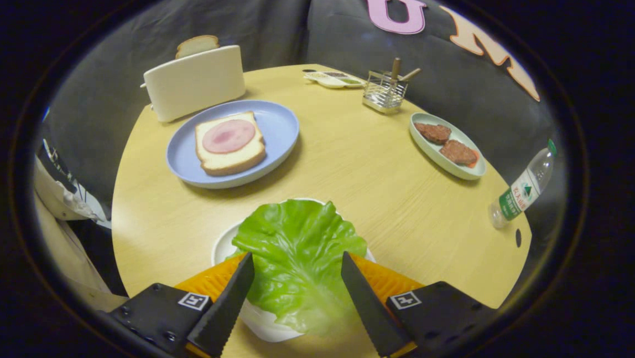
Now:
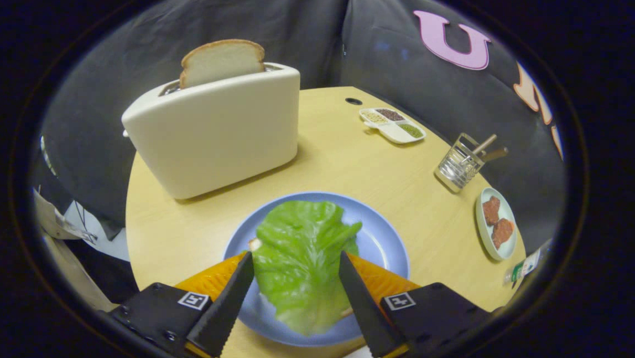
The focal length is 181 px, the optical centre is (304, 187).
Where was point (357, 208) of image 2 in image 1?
[269, 109]
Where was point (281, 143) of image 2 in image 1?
[231, 86]
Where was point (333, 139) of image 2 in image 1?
[278, 90]
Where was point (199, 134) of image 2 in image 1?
[184, 80]
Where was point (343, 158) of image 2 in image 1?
[280, 98]
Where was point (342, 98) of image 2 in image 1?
[300, 70]
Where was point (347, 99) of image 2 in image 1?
[304, 70]
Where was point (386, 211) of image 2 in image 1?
[302, 120]
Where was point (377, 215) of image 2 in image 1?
[280, 109]
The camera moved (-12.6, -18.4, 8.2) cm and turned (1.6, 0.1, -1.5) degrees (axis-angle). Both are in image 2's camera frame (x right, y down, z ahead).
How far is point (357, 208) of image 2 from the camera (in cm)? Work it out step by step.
In image 1: (269, 109)
Lens distortion: too large to triangulate
Depth by eye ~ 21.7 cm
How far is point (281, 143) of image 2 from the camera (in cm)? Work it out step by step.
In image 1: (231, 86)
Lens distortion: too large to triangulate
Depth by eye ~ 24.8 cm
